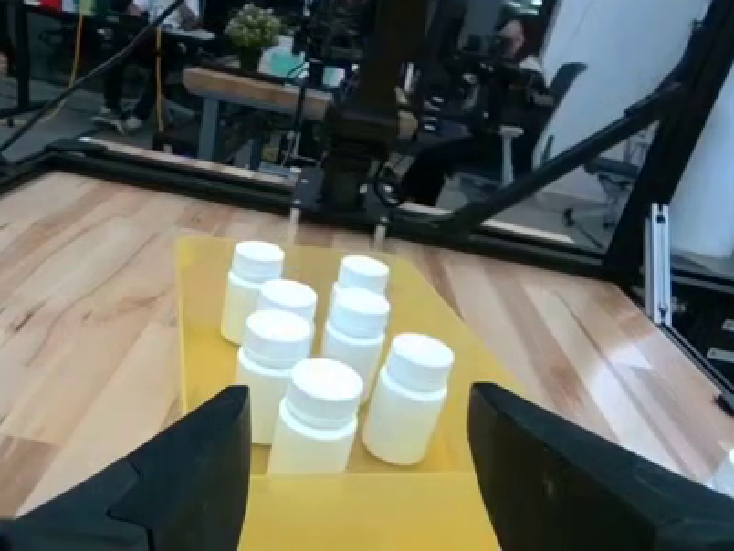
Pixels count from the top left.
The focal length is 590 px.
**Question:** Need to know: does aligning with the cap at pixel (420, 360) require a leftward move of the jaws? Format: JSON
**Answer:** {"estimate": false}

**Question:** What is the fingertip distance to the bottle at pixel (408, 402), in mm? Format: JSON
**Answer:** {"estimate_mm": 226}

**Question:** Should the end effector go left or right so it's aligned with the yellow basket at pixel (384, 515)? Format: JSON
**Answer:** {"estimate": "right"}

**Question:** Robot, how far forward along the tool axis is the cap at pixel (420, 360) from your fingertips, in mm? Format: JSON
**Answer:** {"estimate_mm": 199}

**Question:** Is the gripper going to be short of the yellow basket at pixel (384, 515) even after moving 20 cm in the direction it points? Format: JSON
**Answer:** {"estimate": false}

